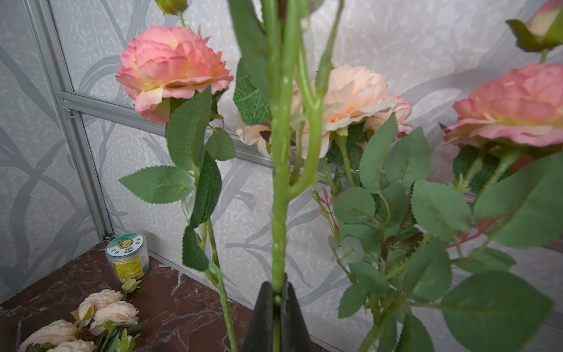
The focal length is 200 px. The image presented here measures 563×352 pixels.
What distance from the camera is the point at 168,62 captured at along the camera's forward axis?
122 millimetres

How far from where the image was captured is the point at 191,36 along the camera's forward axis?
0.141 m

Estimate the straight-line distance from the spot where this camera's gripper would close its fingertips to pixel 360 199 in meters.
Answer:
0.091

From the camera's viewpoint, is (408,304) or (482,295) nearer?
(482,295)

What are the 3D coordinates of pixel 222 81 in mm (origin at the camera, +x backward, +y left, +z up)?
(-146, 39, 66)

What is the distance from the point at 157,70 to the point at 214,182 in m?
0.076

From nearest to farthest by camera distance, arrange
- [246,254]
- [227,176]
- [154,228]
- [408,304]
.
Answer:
[408,304] < [227,176] < [246,254] < [154,228]

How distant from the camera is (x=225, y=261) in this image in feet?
1.673

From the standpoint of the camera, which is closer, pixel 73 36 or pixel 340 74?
pixel 340 74

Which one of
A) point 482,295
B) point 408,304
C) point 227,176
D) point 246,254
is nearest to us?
point 482,295

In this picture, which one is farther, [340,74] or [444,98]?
[444,98]

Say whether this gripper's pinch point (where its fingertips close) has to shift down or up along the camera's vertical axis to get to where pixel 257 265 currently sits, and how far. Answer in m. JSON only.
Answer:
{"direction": "down", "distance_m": 0.144}

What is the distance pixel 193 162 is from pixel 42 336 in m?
0.495

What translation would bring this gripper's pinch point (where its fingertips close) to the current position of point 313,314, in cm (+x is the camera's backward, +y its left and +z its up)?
(-35.4, -8.8, -24.0)

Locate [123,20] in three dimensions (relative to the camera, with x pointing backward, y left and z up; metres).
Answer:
(-0.372, 0.285, 0.276)

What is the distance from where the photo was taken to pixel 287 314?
72 mm

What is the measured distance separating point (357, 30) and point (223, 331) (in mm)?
573

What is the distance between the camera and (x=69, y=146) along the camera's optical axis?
1.724 ft

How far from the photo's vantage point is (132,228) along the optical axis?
0.619 meters

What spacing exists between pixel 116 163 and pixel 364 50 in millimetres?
619

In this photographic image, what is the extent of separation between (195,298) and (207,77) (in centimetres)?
52.3

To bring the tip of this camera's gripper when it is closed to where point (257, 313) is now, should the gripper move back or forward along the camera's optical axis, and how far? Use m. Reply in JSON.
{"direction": "back", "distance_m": 0.022}

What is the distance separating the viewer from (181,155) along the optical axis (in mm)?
127

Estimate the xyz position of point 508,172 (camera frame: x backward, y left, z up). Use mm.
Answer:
(-127, -150, 3)

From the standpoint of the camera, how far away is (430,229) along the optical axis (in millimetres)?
135

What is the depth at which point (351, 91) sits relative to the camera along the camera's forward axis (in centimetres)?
12.4

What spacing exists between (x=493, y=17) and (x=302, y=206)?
32.0cm
